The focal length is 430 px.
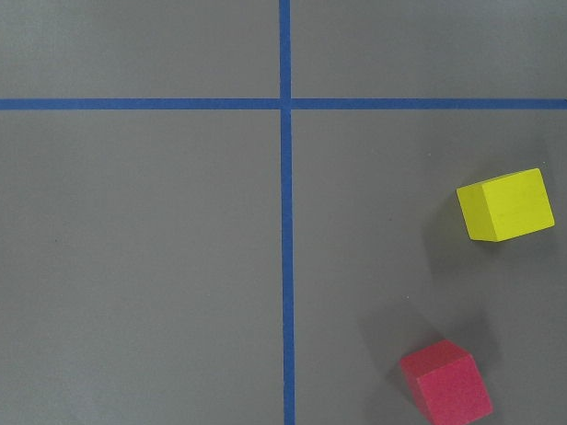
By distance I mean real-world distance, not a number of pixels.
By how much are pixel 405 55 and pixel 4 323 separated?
43.7cm

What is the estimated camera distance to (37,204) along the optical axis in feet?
1.25

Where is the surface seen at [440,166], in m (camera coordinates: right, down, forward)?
(0.145, -0.043, 0.395)

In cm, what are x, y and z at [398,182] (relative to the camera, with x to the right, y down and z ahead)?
(10.5, -2.8, 39.4)

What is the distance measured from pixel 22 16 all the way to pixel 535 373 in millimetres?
571

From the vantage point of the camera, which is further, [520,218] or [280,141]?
[280,141]

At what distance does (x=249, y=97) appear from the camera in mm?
390

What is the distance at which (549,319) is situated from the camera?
1.298 feet

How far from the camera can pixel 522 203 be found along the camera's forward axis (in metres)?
0.34

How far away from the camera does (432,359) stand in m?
0.36

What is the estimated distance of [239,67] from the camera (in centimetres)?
39.0

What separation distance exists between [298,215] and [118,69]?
0.688ft

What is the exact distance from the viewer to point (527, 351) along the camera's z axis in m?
0.40

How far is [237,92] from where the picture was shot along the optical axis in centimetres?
39.0

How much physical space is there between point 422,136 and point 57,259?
0.35 metres

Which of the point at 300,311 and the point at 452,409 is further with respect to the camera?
the point at 300,311

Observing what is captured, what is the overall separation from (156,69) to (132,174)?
3.84 inches

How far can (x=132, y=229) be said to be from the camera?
38.4 cm

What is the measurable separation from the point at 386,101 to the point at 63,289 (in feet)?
1.11

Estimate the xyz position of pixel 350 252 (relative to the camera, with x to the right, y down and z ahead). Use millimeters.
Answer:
(61, 37, 391)

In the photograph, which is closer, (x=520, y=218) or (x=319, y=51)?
(x=520, y=218)
